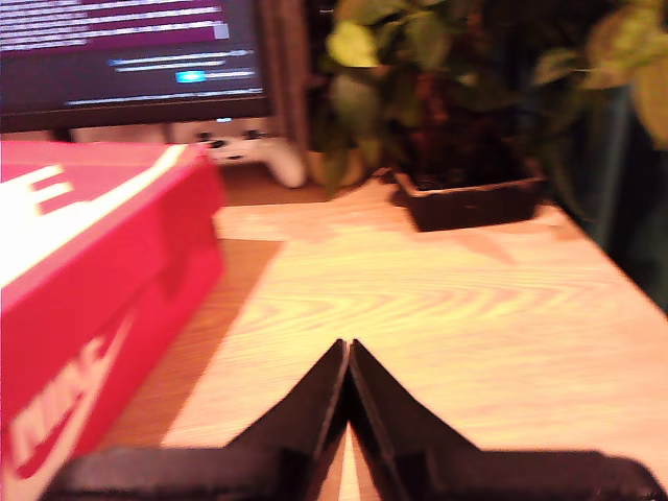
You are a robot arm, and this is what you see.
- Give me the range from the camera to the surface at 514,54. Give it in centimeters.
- approx. 39.7 cm
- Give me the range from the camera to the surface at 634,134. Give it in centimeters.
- approx. 52.6 cm
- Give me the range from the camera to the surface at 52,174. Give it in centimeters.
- approx. 33.8 cm
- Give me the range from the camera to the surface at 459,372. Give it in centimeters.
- approx. 29.6 cm
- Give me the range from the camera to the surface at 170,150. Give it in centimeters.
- approx. 35.4 cm
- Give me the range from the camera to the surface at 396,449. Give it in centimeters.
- approx. 7.7 cm
